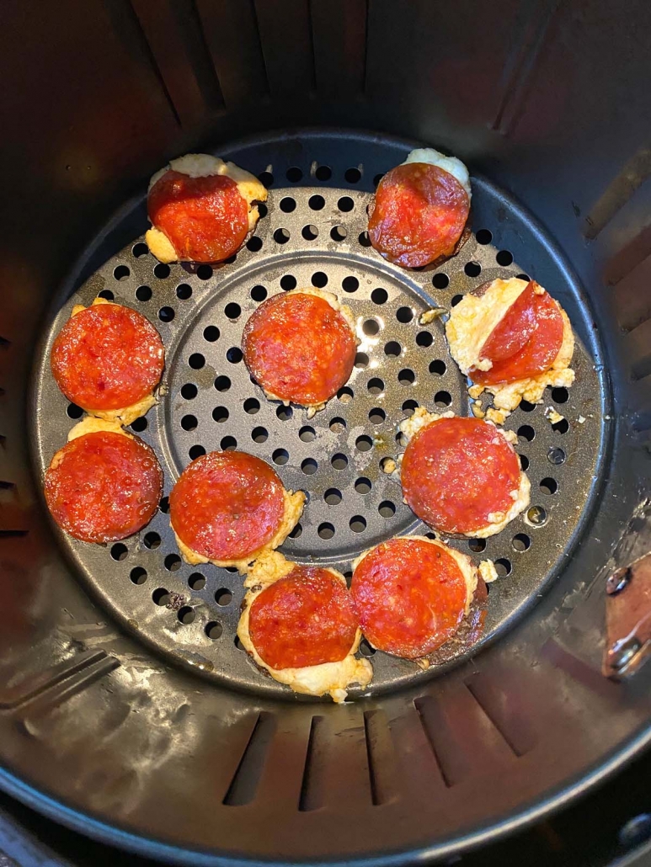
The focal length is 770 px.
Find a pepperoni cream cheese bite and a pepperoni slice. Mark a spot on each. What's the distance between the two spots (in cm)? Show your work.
Pepperoni cream cheese bite: pixel (303, 628), depth: about 26.5 cm
Pepperoni slice: pixel (408, 597), depth: about 26.3 cm
Difference in the image plane: about 3.8 cm
Depth difference = 26.5 - 26.3 = 0.2 cm
Straight-line distance = sqrt(difference in the image plane^2 + depth difference^2) = sqrt(3.8^2 + 0.2^2) = 3.8 cm
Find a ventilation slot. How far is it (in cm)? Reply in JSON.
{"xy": [312, 772], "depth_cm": 23.8}
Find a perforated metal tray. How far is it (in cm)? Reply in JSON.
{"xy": [349, 417], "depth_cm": 28.3}
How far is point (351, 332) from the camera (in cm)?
27.9
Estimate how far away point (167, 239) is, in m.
0.282
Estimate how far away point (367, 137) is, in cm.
29.0
